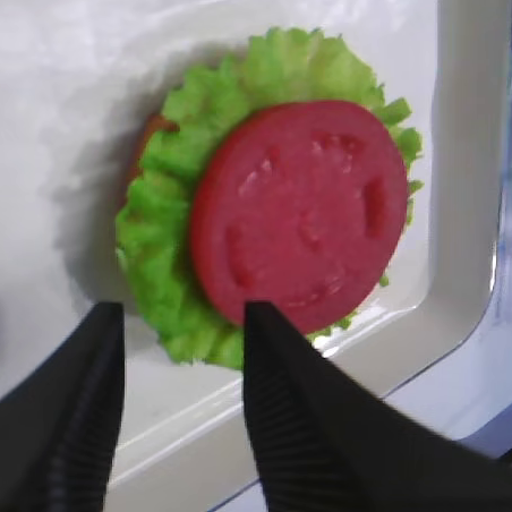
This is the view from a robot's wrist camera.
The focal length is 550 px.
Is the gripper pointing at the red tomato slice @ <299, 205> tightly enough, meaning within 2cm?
No.
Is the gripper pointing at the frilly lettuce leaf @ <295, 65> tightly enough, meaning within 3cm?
No.
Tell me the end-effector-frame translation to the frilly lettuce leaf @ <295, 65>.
Right: 3.4cm, then up: 5.1cm, then forward: 6.9cm.
